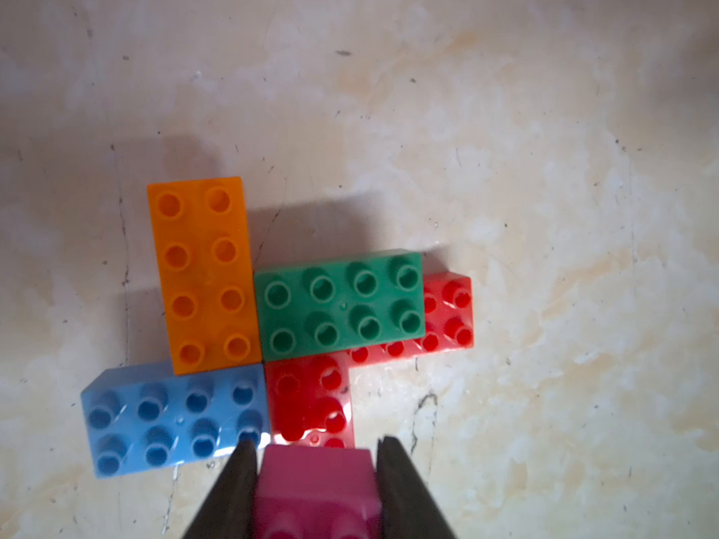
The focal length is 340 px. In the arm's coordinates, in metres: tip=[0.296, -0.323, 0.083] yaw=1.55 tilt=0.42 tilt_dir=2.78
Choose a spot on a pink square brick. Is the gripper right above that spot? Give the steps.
Pink square brick: pixel (317, 498)
Spot straight below the gripper: (313, 458)
Error right in the picture: about -0.002 m
Error up in the picture: about 0.001 m
Picture right, in the arm's axes = (cos(yaw), sin(yaw)) = (cos(1.55), sin(1.55)) = (0.021, 1.000)
Picture up, in the arm's axes = (-sin(yaw), cos(yaw)) = (-1.000, 0.021)
Move = error right * picture right + error up * picture up = -0.002 * (0.021, 1.000) + 0.001 * (-1.000, 0.021) = (-0.001, -0.002) m
Goal = tip + move = (0.296, -0.323) + (-0.001, -0.002) = (0.295, -0.325) m
Length of the move = sqrt((-0.001)^2 + (-0.002)^2) = 0.002 m
Lined up (within 0.02 m)? 0.002 < 0.02, so yes
